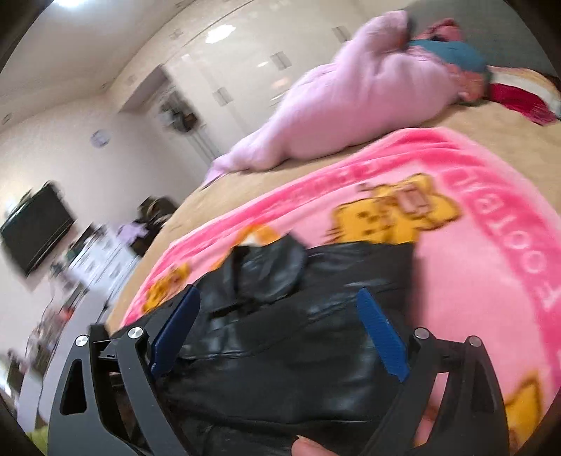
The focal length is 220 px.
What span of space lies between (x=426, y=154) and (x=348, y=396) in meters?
0.449

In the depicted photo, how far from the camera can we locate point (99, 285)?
1.208m

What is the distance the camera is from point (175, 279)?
54.0 cm

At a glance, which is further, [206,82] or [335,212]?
[206,82]

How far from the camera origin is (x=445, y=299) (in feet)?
0.547

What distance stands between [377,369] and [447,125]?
0.672m

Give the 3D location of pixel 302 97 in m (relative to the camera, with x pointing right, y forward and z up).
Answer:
(0.074, 0.572, 0.411)

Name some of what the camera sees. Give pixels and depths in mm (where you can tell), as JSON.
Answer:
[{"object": "black jacket", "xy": [298, 316], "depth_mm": 217}, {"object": "pink blanket", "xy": [473, 246]}]

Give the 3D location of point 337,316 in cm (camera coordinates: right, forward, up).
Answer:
(5.8, 19.5, -8.4)

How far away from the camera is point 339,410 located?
132 millimetres

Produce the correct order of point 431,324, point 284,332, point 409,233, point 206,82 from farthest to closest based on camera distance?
point 206,82 → point 409,233 → point 284,332 → point 431,324

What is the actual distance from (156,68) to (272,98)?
1.659 meters

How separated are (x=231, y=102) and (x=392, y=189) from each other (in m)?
2.452

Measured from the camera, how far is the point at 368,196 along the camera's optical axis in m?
0.376

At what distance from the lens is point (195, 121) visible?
9.020ft

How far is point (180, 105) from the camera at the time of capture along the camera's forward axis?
101.94 inches

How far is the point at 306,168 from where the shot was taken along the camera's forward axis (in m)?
0.708

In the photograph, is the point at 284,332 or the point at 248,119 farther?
the point at 248,119
